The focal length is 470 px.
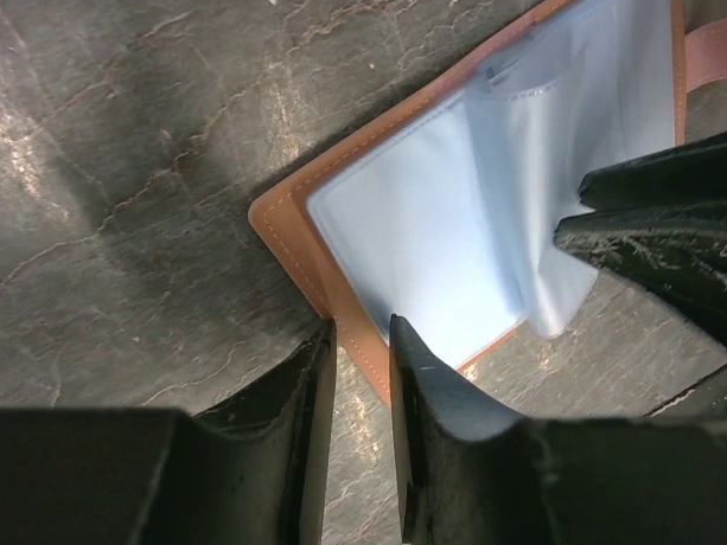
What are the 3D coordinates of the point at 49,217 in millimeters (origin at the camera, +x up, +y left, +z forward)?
(12, 71, 104)

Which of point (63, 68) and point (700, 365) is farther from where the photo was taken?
point (700, 365)

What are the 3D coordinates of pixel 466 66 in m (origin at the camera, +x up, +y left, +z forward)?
(0.060, -0.030, 0.134)

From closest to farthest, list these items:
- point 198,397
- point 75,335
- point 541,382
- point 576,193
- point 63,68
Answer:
point 63,68 < point 75,335 < point 198,397 < point 576,193 < point 541,382

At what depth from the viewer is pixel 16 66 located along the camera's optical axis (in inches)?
3.59

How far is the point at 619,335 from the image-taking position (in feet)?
0.77

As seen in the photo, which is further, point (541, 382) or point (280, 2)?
point (541, 382)

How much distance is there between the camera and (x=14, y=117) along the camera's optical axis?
0.09 meters

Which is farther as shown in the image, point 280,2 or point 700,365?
point 700,365

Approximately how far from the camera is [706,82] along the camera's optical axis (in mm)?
177

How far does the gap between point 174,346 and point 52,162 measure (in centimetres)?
5.6

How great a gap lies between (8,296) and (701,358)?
0.35m

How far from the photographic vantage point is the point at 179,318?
128 mm

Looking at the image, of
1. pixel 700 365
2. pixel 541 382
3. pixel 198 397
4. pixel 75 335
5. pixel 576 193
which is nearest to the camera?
pixel 75 335

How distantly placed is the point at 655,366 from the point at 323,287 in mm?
227

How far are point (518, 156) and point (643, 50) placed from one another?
2.53 inches

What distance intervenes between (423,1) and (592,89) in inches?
2.62

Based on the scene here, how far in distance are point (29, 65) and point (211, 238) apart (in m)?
0.05

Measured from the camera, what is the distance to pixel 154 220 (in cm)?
11.5

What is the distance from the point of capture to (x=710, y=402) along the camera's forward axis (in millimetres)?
325

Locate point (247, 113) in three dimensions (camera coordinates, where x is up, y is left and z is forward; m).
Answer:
(0.039, 0.029, 0.114)

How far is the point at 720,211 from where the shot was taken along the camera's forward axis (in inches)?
4.45

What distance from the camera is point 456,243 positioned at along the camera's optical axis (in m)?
0.16
